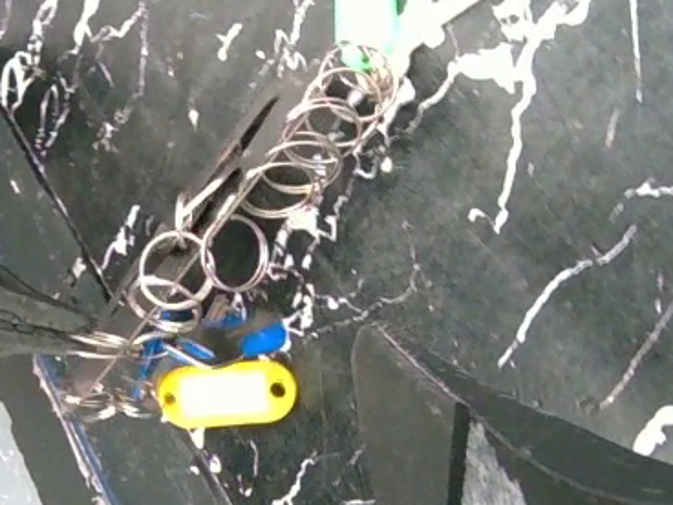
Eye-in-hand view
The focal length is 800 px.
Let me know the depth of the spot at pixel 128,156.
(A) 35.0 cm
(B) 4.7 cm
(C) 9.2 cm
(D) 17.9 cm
(A) 35.0 cm
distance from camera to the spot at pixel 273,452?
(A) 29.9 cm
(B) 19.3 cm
(A) 29.9 cm
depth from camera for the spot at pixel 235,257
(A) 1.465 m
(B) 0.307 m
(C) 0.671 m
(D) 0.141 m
(B) 0.307 m
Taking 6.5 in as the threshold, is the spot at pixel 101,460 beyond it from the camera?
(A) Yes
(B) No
(A) Yes
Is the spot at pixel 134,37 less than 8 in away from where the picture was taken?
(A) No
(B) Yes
(A) No
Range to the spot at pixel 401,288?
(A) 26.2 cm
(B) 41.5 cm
(A) 26.2 cm
